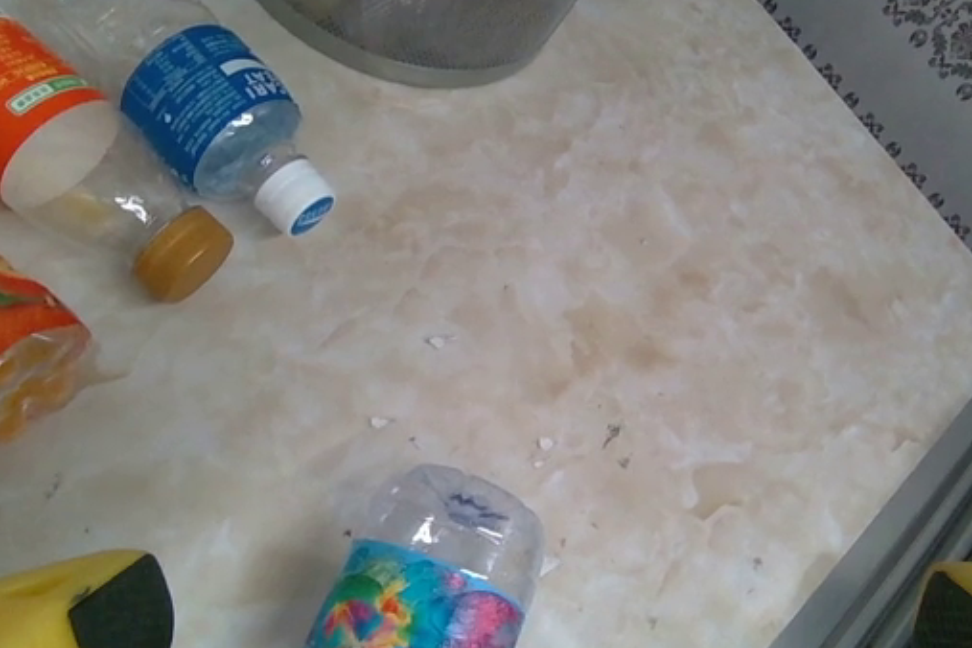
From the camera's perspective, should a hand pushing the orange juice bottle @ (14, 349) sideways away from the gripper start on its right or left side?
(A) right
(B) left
(A) right
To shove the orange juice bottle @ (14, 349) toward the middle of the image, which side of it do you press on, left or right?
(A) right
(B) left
(B) left
